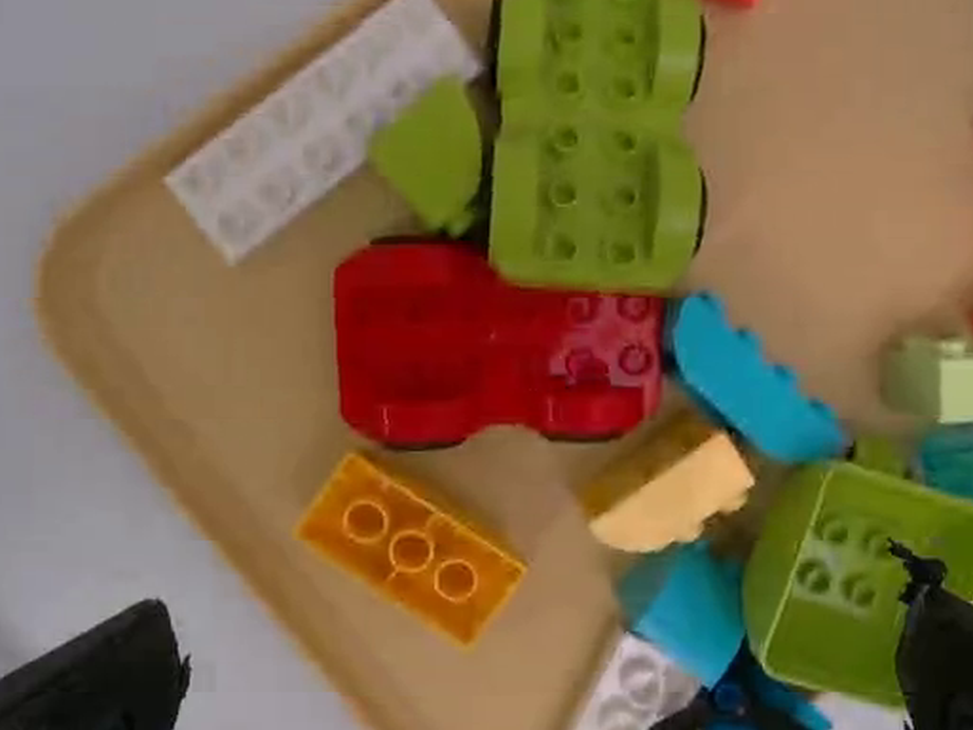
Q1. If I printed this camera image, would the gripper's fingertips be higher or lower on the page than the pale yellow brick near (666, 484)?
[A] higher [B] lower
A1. [B] lower

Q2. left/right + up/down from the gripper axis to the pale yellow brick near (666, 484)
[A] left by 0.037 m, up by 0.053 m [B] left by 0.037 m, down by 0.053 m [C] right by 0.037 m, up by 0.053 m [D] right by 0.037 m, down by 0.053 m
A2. [D] right by 0.037 m, down by 0.053 m

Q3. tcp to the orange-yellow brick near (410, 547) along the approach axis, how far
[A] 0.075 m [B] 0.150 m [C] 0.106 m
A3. [C] 0.106 m

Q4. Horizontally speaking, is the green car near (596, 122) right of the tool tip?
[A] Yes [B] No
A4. [A] Yes

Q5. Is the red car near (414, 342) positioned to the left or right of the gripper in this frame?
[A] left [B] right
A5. [A] left

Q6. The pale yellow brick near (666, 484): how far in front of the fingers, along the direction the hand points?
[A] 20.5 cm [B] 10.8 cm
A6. [B] 10.8 cm

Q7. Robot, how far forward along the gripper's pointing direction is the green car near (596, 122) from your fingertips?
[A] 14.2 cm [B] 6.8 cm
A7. [A] 14.2 cm

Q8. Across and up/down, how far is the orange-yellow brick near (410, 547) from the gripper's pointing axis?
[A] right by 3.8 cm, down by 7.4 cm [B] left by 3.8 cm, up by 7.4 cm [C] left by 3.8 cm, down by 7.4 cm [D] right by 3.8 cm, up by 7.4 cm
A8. [C] left by 3.8 cm, down by 7.4 cm

